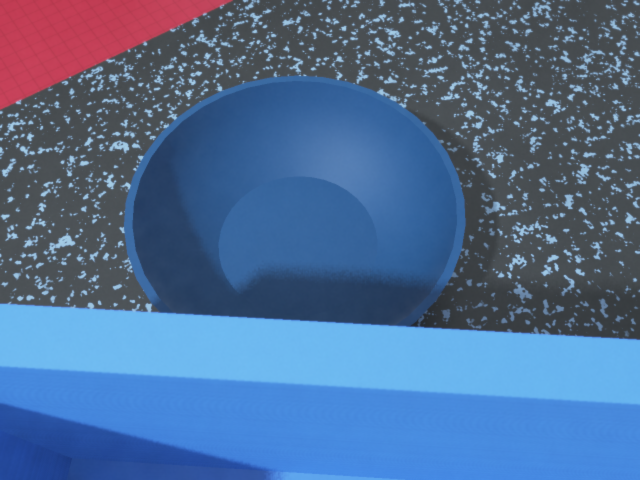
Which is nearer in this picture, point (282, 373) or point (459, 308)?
point (282, 373)

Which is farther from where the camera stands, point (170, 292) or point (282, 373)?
point (170, 292)

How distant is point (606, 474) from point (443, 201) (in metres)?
0.105

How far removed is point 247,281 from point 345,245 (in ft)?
0.140

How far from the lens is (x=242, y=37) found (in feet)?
0.989

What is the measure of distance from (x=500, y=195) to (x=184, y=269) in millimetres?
140

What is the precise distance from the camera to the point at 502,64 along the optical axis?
292 mm

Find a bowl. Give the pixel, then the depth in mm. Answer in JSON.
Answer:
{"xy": [296, 207], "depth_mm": 245}

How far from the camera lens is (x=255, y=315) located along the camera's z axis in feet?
0.718

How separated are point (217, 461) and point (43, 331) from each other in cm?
10.2

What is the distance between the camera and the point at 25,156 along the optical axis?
26.4 cm

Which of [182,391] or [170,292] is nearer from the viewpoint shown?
[182,391]

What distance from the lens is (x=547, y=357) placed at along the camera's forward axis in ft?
0.312

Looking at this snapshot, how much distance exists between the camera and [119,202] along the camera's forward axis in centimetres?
25.2

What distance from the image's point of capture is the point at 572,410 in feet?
0.320

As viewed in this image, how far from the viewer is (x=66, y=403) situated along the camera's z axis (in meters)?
0.118

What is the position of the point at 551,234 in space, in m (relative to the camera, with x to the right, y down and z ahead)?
(0.099, -0.002, 0.244)

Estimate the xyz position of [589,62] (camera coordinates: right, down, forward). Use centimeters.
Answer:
(13.8, -9.1, 29.3)
